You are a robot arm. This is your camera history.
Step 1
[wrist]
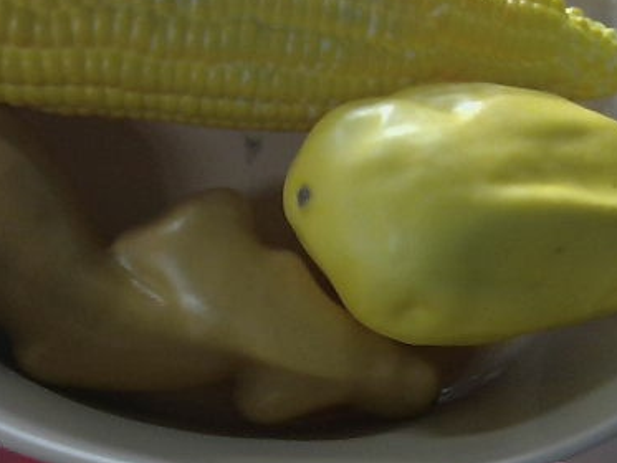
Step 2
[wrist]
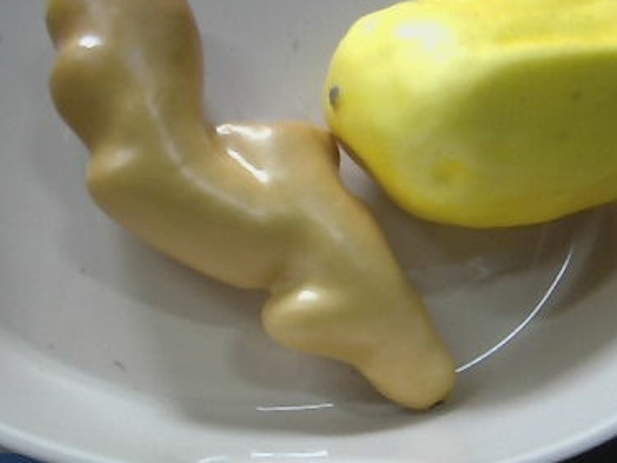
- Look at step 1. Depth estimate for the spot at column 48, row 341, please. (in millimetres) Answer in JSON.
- {"result_mm": 144}
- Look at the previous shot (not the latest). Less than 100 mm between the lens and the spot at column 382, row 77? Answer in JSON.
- {"result": false}
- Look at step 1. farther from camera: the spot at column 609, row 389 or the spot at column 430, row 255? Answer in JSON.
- {"result": "spot at column 609, row 389"}
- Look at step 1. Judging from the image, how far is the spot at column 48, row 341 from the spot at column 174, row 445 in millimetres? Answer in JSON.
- {"result_mm": 37}
